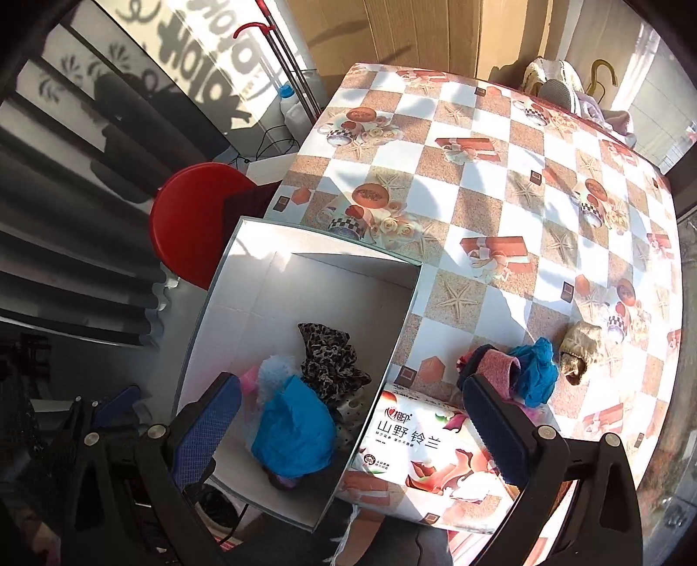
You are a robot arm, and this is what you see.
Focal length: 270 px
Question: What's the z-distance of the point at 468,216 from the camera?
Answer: ~32cm

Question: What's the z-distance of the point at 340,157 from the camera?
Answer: ~38cm

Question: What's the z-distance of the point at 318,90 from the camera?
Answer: ~86cm

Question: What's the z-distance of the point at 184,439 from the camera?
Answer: ~6cm

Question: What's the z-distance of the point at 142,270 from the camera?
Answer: ~90cm

